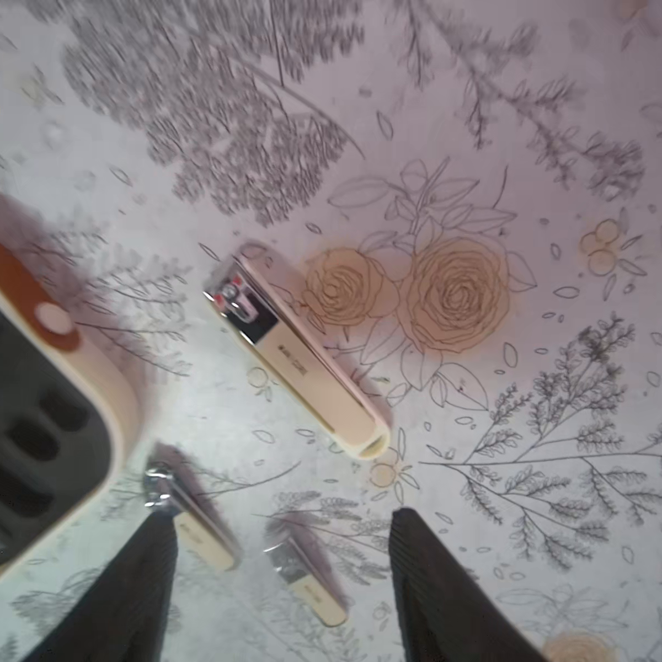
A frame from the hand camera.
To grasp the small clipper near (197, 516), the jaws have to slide left.
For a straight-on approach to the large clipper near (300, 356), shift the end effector 6 mm right and 23 mm up.
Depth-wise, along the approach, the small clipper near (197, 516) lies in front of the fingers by 39 mm.
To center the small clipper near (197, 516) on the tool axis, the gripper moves 34 mm left and 43 mm down.
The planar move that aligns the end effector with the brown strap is 86 mm left and 42 mm up.
